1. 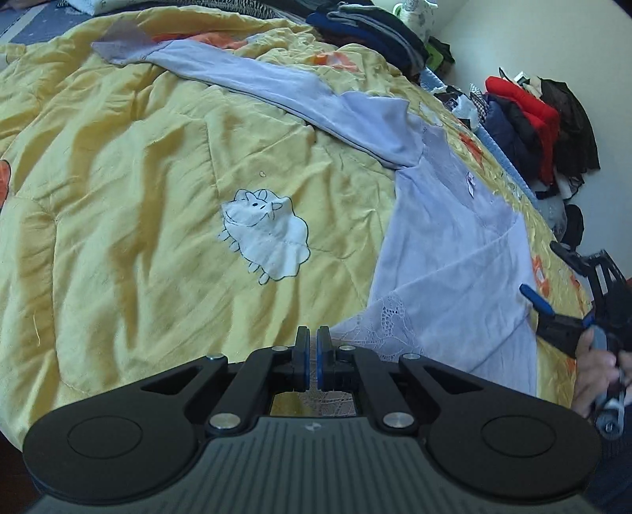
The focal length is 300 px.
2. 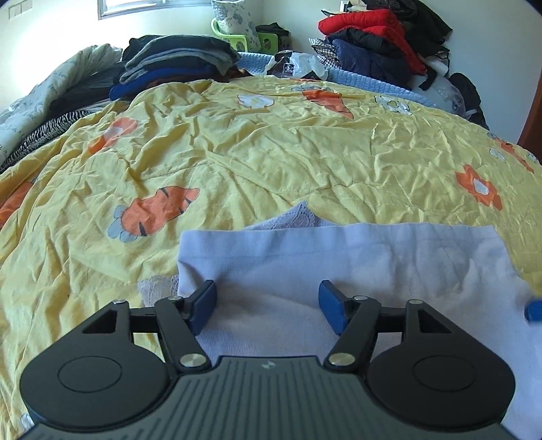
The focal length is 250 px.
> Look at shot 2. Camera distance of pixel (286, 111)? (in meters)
0.374 metres.
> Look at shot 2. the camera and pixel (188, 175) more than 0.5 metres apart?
No.
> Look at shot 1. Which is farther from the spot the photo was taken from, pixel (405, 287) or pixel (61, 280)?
Pixel (405, 287).
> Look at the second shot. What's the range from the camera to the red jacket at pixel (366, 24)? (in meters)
1.021 metres.
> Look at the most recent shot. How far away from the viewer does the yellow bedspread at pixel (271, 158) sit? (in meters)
0.271 metres.
